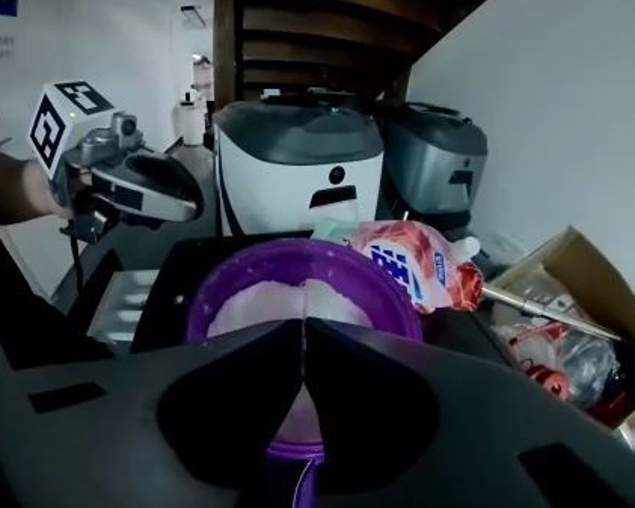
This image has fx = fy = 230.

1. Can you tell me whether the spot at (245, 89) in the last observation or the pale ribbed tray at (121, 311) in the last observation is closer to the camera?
the pale ribbed tray at (121, 311) in the last observation
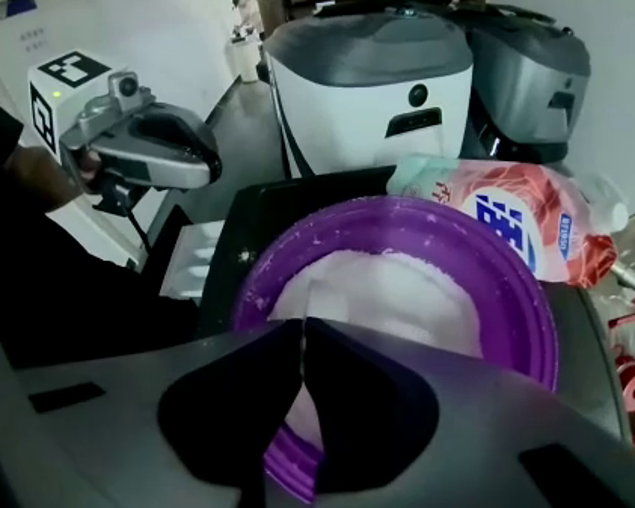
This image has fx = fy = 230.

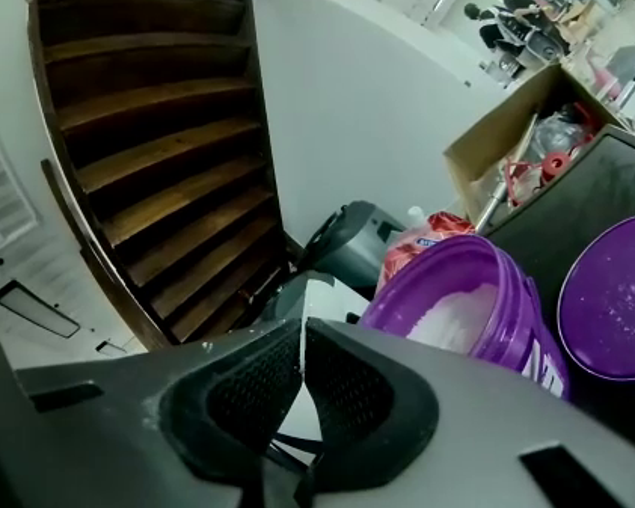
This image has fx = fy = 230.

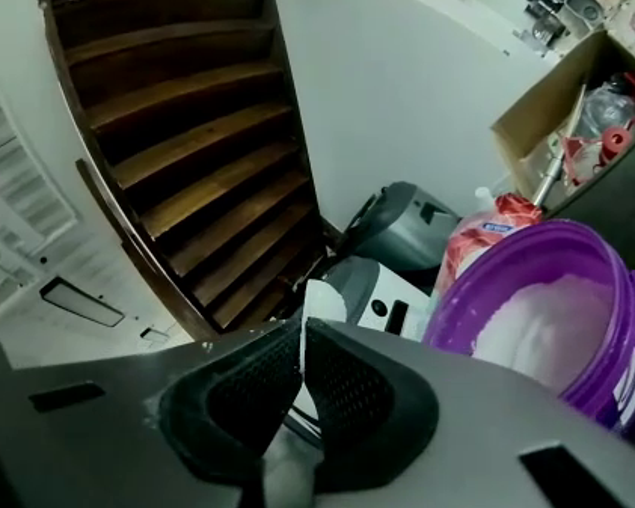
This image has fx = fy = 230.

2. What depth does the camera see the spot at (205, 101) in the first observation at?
about 137.4 inches
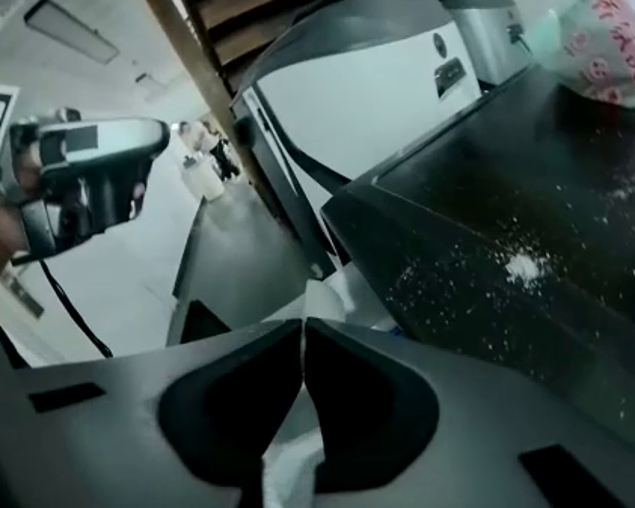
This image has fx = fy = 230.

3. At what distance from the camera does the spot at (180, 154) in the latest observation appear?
about 138.2 inches
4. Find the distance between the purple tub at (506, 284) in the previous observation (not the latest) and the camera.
about 8.0 inches
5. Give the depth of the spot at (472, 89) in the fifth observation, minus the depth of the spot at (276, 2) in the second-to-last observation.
-19.2 inches
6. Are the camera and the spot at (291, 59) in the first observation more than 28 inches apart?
yes
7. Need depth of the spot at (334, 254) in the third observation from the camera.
about 44.8 inches
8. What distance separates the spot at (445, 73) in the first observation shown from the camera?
about 41.5 inches
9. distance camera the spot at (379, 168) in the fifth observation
about 8.0 inches
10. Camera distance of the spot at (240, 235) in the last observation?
about 93.6 inches
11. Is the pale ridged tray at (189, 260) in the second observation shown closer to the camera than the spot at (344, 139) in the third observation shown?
yes
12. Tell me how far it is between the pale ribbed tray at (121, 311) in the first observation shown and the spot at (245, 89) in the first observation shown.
about 70.2 inches
